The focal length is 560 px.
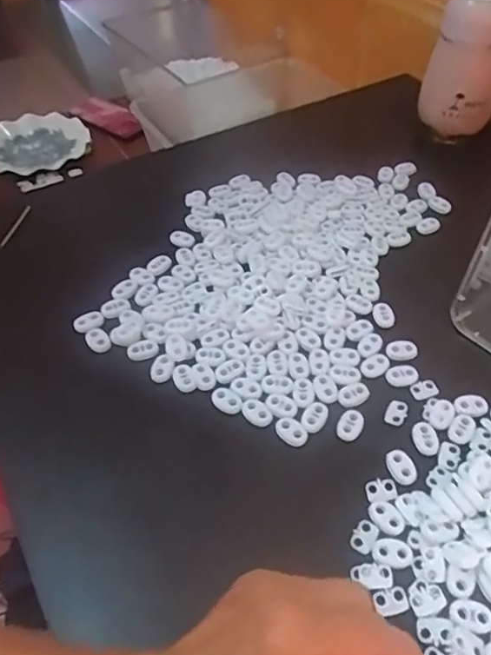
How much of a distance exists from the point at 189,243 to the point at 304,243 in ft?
0.334

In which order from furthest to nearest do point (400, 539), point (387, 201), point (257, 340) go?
point (387, 201) > point (257, 340) > point (400, 539)

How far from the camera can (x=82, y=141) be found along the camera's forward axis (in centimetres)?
102.7

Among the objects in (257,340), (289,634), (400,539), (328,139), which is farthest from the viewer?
(328,139)

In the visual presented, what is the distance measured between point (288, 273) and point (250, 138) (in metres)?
0.278

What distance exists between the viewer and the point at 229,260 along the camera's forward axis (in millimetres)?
477

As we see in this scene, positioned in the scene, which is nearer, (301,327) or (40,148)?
(301,327)

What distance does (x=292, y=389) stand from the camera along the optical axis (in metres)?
0.393

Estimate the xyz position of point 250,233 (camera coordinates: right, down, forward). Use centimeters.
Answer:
(0.5, -8.5, 49.8)

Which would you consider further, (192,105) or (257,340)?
(192,105)

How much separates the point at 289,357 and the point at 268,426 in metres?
0.058

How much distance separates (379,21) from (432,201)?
0.432 m

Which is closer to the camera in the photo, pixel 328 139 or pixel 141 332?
pixel 141 332

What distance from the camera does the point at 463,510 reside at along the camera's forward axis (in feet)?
1.082

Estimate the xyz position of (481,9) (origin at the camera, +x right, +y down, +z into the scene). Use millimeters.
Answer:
(230, -309, 526)

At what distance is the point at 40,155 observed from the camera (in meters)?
0.991

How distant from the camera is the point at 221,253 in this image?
1.586ft

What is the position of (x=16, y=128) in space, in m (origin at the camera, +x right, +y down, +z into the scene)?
(-0.447, -0.390, 1.094)

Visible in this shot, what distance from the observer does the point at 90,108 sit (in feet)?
3.642

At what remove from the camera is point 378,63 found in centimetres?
86.5

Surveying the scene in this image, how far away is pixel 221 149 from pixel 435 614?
0.528 meters

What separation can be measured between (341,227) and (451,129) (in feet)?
0.654

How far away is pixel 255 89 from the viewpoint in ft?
3.230
